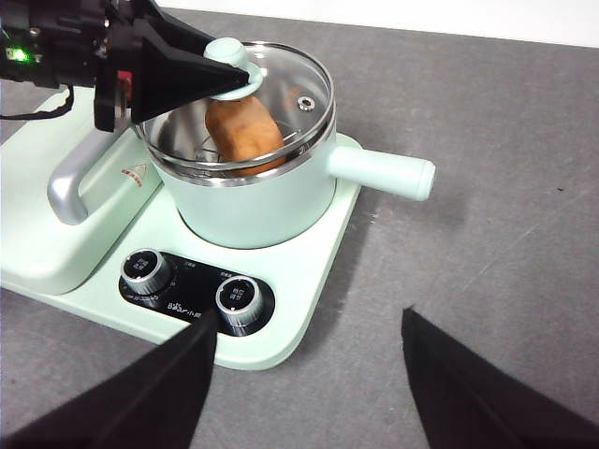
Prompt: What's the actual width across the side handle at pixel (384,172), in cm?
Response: Maybe 2.9 centimeters.

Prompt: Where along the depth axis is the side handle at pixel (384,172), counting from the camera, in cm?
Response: Maybe 32.5 centimeters.

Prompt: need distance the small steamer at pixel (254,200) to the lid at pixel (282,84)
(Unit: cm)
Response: Just about 11.6 centimeters.

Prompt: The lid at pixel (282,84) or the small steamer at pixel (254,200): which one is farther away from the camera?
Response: The lid is the farther one.

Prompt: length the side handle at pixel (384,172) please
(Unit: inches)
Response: My estimate is 3.3 inches.

